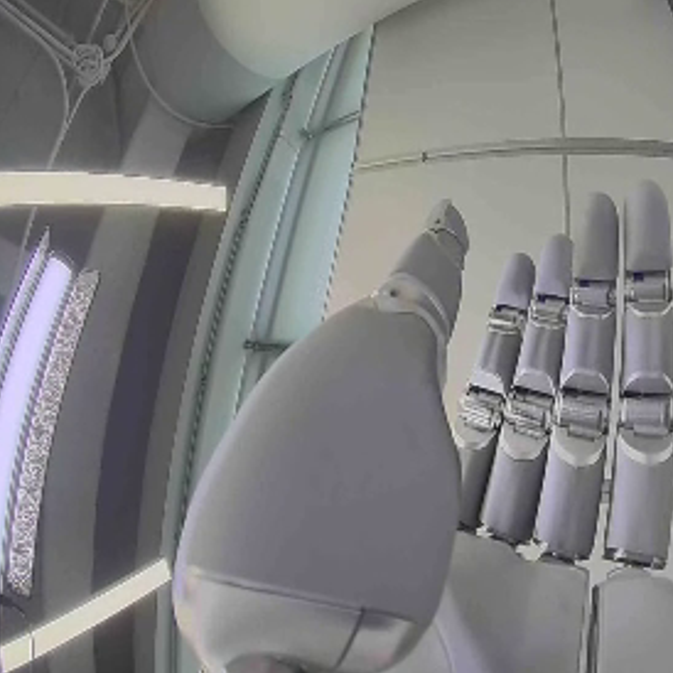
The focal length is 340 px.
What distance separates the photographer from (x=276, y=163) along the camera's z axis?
2089 millimetres

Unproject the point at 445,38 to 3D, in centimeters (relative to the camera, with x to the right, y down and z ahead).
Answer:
(43.3, -108.1, 120.7)

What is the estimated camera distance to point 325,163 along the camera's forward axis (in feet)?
6.617

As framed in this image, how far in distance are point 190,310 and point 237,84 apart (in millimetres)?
1029

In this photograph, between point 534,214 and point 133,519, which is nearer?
point 534,214

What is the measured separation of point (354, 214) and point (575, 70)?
968 mm

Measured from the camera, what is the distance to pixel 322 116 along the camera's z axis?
7.018 ft

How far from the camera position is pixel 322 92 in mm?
2211

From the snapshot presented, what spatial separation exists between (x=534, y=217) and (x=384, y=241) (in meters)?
0.541

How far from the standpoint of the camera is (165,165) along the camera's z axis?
1.851 m

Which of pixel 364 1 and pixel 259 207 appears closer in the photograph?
pixel 364 1

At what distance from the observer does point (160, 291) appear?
1891 millimetres

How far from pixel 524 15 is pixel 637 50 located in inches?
19.08

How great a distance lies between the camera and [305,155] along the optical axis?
215.6cm

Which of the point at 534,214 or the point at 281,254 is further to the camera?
the point at 281,254

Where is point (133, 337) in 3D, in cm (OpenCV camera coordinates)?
(-117.5, 0.3, 177.5)

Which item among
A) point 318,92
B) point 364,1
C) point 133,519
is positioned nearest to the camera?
point 364,1

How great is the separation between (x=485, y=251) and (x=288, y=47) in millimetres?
1262

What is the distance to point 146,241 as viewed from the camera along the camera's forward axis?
180.9cm

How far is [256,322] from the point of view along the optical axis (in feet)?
6.872

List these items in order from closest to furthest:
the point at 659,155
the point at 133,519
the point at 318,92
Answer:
the point at 659,155, the point at 133,519, the point at 318,92

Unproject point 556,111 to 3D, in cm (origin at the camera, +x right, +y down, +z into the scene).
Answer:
(70.8, -62.6, 85.5)

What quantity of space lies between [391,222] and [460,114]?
43.3 centimetres
